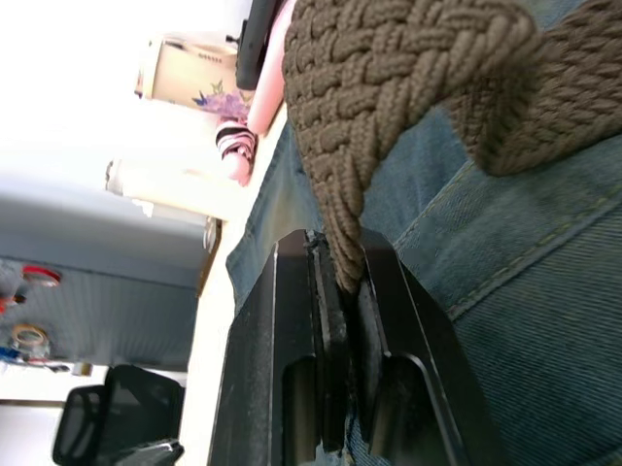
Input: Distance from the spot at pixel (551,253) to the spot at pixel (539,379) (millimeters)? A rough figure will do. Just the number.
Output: 30
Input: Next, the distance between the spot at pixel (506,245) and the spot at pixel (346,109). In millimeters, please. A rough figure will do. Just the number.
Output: 69
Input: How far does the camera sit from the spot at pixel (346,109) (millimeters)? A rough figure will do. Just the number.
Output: 65
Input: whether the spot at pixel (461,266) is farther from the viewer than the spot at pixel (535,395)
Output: yes
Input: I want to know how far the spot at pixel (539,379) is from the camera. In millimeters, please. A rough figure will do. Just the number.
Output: 88
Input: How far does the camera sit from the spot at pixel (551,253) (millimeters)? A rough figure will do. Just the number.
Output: 94
